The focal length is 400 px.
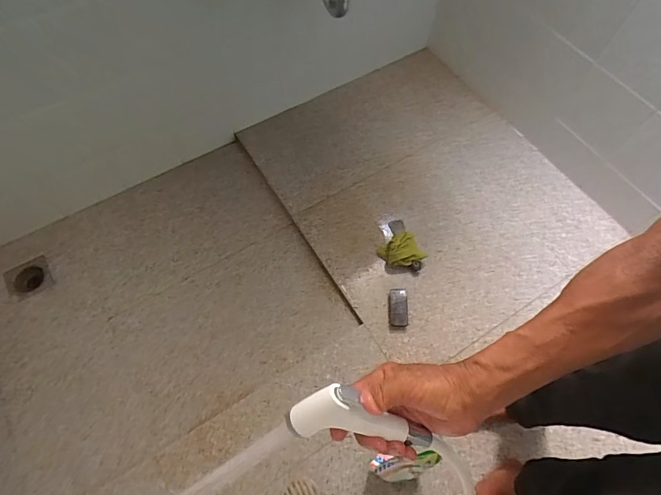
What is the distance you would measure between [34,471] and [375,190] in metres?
1.169

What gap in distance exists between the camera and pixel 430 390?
354mm

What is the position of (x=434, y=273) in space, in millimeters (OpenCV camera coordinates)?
(300, 76, 1144)

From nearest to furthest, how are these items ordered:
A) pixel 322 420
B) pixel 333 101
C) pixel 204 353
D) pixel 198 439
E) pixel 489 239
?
1. pixel 322 420
2. pixel 198 439
3. pixel 204 353
4. pixel 489 239
5. pixel 333 101

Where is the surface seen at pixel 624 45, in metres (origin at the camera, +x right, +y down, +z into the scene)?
(0.764, -0.524, 1.027)

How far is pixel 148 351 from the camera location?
1072 millimetres

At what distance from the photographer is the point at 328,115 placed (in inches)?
55.43

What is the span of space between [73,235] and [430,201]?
3.708 feet

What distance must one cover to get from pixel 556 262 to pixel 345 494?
0.855m

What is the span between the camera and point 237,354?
3.515ft

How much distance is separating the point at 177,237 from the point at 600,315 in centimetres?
113.1

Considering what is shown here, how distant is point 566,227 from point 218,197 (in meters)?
1.103

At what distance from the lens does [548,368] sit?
0.352m

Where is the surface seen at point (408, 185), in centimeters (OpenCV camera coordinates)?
(25.2, -20.2, 128.4)

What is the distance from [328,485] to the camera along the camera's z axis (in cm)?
90.7

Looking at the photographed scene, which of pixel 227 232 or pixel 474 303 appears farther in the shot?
pixel 227 232

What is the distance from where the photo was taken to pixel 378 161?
1.326 m

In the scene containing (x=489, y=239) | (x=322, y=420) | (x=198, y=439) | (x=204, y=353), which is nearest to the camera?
(x=322, y=420)

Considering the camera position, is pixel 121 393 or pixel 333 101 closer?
pixel 121 393

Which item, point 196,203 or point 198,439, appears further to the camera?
point 196,203

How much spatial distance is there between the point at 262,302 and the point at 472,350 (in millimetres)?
592

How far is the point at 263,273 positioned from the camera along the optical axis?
1174 mm

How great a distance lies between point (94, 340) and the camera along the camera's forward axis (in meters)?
1.077
